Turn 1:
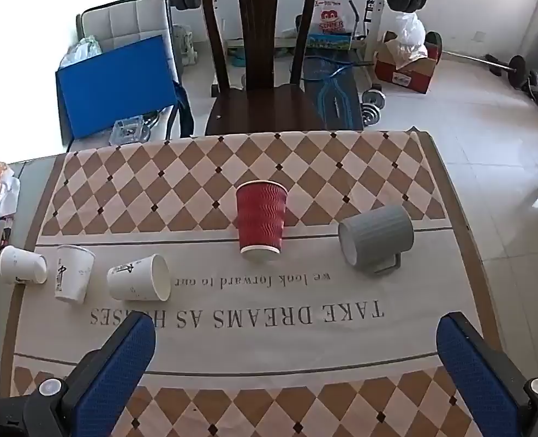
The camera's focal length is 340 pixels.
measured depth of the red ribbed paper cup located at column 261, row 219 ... 52.4 centimeters
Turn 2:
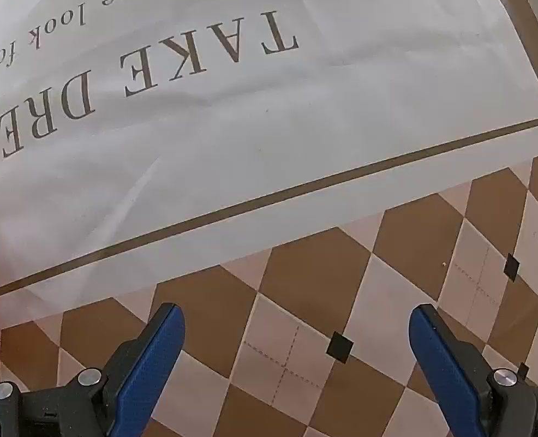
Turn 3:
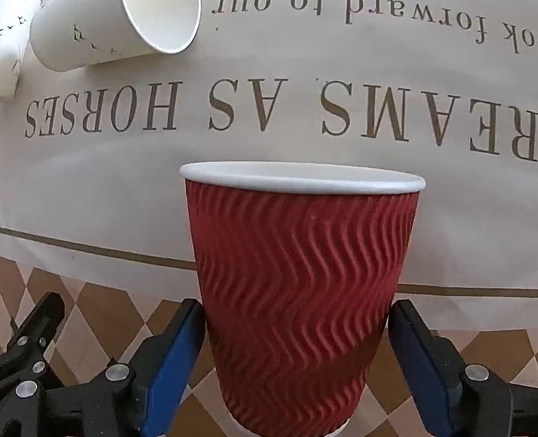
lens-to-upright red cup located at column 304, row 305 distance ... 8.6 centimeters
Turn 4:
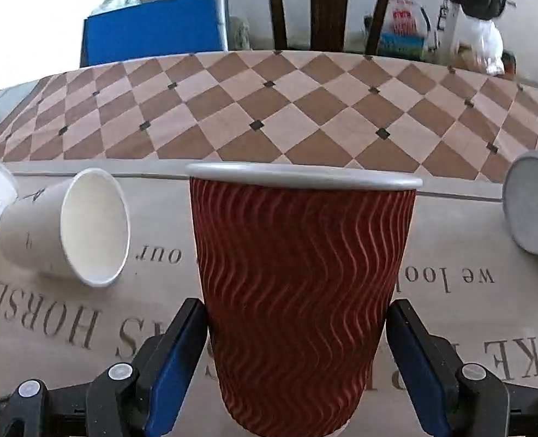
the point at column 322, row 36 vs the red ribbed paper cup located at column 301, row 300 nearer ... The red ribbed paper cup located at column 301, row 300
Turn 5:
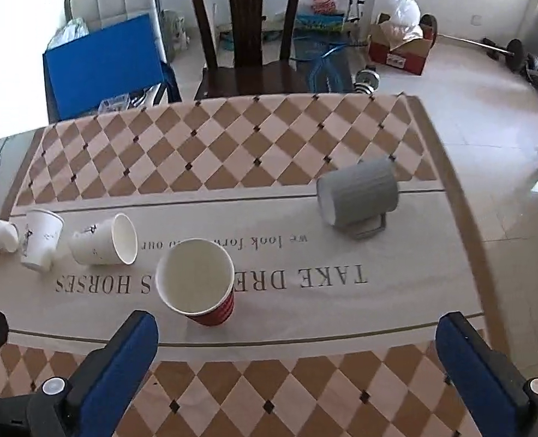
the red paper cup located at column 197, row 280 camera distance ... 38.3 centimeters
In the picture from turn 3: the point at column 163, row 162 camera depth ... 18.1 centimeters
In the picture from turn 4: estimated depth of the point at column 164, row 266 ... 22.2 centimeters
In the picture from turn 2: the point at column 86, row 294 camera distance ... 15.8 centimeters
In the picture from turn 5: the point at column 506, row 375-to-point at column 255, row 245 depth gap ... 42.6 centimeters
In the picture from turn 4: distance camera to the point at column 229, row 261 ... 8.6 centimeters
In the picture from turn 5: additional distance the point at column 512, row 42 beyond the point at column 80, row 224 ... 143.5 centimeters
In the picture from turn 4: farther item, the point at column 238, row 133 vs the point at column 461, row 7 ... The point at column 461, row 7
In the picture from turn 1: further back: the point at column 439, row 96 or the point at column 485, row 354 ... The point at column 439, row 96
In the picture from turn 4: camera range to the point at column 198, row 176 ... 8.5 centimeters
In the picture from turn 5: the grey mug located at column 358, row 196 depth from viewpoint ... 44.8 centimeters
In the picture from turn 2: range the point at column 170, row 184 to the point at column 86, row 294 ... 7.5 centimeters
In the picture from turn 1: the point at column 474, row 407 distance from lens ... 7.3 centimeters
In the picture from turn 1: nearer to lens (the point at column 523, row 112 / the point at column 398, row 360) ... The point at column 398, row 360
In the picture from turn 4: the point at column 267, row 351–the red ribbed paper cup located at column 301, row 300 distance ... 2.0 centimeters
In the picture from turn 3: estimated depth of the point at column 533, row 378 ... 14.6 centimeters
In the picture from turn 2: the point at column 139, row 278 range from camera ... 16.0 centimeters
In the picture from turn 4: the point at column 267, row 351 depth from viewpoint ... 9.0 centimeters
